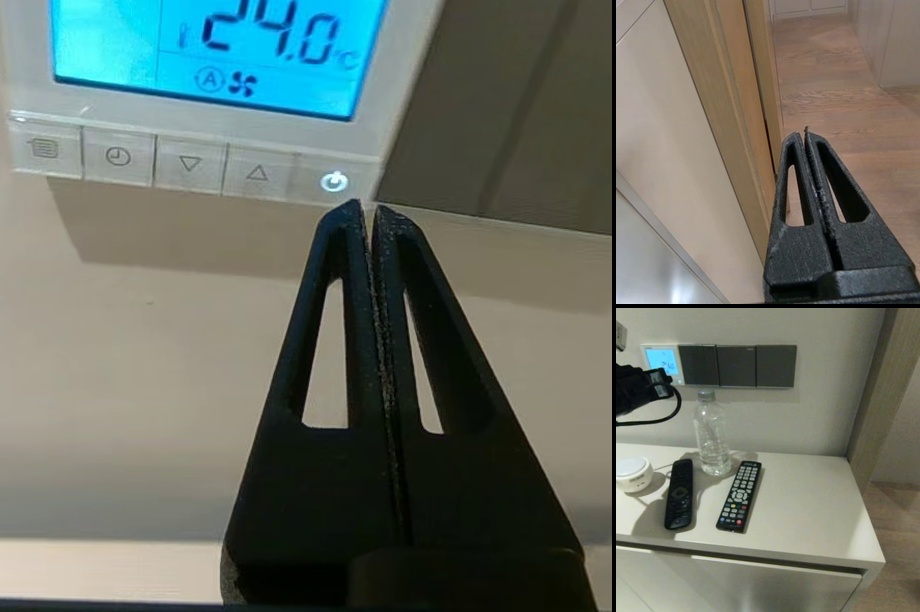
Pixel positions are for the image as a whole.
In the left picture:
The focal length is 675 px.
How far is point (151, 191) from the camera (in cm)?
18.2
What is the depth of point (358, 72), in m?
0.144
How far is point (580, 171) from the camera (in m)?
0.169
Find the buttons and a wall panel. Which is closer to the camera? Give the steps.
Buttons: at (191, 163), depth: about 15.6 cm
Wall panel: at (257, 17), depth: about 13.5 cm
Comparison: 13.5 < 15.6
Closer to the camera: wall panel
